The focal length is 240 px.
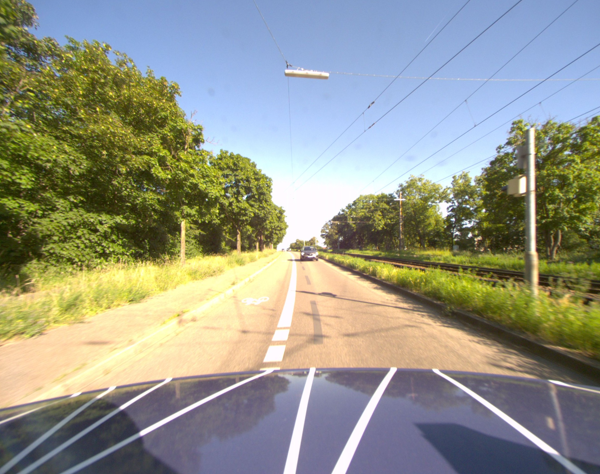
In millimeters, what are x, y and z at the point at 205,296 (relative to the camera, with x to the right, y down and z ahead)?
(-3093, 1970, 8007)

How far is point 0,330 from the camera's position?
4.06 meters

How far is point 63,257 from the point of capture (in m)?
10.5

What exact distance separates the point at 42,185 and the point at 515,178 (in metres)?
27.6

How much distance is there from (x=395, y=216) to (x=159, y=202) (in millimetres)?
40662

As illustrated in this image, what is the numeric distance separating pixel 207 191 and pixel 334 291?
7211mm

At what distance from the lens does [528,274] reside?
3.75 m

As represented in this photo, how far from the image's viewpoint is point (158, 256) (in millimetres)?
16979

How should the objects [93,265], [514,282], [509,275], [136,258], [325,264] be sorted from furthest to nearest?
[325,264]
[136,258]
[93,265]
[509,275]
[514,282]

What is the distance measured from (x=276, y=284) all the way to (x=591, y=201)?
19.0 m

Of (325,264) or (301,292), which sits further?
(325,264)

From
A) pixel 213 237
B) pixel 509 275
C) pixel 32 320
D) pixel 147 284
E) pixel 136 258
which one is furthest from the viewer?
pixel 213 237

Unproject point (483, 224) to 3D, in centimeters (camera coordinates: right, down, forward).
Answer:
(1822, -118, 2275)

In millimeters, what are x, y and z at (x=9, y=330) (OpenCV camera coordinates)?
(-4792, 1553, 4184)

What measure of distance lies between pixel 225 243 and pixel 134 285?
2761 centimetres

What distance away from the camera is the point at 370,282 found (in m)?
10.8

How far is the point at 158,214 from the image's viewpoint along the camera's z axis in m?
15.9

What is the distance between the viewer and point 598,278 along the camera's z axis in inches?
339

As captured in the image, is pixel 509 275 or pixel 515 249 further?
pixel 515 249

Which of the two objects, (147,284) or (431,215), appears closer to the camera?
(147,284)

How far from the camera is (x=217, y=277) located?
485 inches

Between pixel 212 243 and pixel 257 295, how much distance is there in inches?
902

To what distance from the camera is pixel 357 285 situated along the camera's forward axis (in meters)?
10.9
